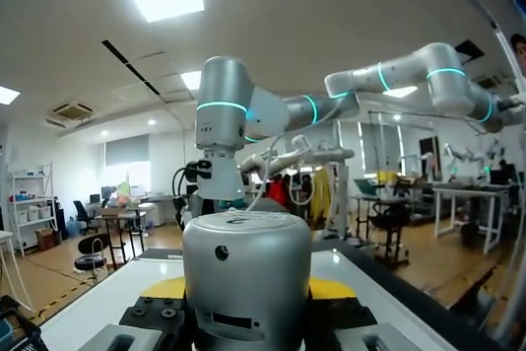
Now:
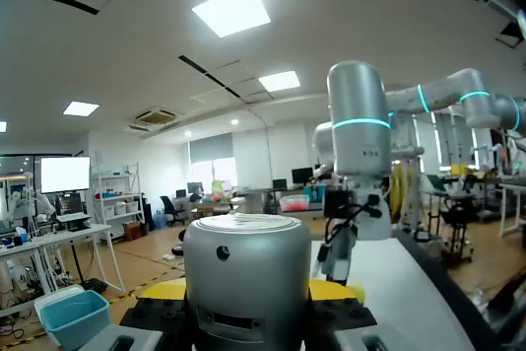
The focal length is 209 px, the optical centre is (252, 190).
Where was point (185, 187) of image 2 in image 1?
[99, 192]
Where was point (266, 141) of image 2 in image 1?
[182, 145]
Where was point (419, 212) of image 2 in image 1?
[346, 217]
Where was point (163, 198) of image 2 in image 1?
[76, 203]
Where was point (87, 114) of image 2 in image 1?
[8, 102]
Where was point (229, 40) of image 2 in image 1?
[156, 27]
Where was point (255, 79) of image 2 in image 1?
[177, 75]
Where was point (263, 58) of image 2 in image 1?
[189, 52]
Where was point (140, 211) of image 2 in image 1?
[53, 217]
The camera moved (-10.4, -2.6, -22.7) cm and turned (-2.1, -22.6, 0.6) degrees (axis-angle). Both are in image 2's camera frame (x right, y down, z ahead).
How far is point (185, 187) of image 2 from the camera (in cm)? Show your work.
In image 1: (99, 192)
Lens distortion: too large to triangulate
Depth by eye ~ 628.7 cm
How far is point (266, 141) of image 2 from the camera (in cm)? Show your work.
In image 1: (182, 145)
Lens distortion: small
With the camera's turn undone = (182, 145) rotated by (2.1, 22.6, -0.6) degrees = (266, 140)
Parallax in y = 140 - 141 = -1 px, too small to triangulate
Depth by eye ~ 539.3 cm
